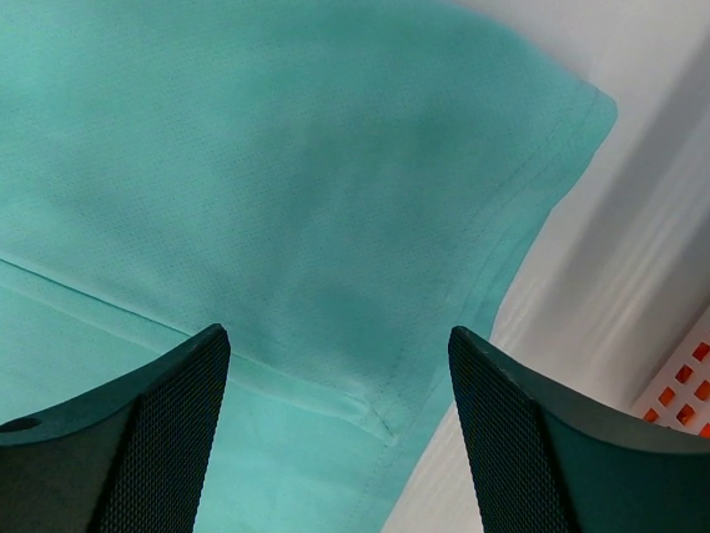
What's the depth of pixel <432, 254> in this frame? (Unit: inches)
About 7.1 in from the camera.
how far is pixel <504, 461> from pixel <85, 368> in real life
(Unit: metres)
0.164 m
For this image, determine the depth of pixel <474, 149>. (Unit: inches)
The depth is 6.7 in.
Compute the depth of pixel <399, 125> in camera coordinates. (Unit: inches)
I'd estimate 6.6 in.
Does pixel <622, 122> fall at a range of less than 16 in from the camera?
yes
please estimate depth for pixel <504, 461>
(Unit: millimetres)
Close to 98 mm.
